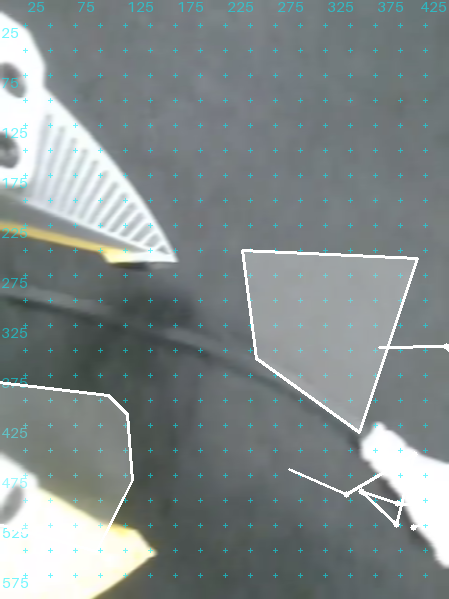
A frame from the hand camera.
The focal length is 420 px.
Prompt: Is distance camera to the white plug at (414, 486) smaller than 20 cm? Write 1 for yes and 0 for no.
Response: 1

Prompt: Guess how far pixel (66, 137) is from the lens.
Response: 8.5 cm

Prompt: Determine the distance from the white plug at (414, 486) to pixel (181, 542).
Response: 7.0 cm

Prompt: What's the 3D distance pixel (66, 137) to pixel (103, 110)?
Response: 6.6 cm

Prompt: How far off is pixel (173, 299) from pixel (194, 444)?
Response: 4.4 cm

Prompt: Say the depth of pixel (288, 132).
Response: 13.7 cm

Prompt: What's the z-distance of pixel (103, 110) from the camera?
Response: 14.3 cm

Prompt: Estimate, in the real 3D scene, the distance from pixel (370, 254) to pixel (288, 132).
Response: 4.7 cm

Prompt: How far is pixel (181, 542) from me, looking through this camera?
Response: 12.8 cm

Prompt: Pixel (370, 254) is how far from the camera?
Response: 12.8 cm

